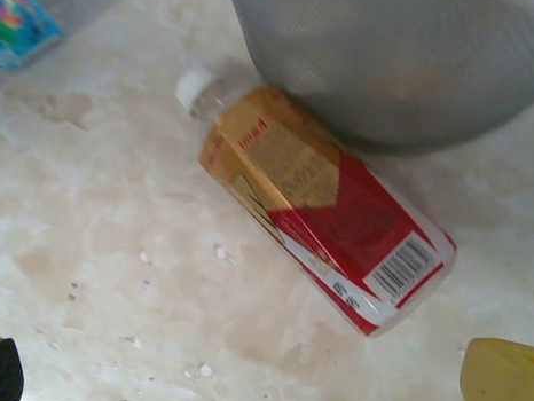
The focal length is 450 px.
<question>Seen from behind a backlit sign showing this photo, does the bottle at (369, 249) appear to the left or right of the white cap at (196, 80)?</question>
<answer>left</answer>
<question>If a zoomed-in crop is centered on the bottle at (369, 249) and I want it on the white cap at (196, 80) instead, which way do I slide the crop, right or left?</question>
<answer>left</answer>
